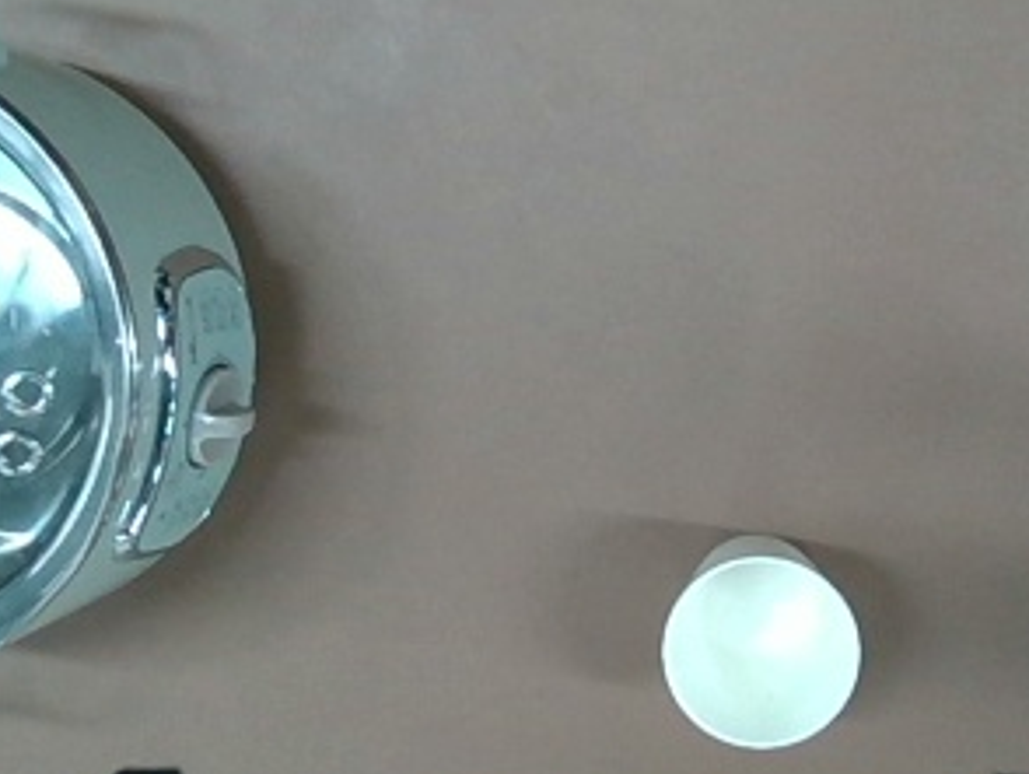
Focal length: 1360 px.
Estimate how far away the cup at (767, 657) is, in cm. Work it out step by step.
True size ≈ 7.6 cm
Opposite edges: (691, 581), (830, 720)
Size in pixels = √((830 − 691)² + (720 − 581)²) = 197 px
Depth = focal length × true size / size in pixels = 1360 × 7.6 / 197 = 52.5 cm
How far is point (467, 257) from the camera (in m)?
0.60
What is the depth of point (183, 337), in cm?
50.5
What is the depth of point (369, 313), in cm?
60.8
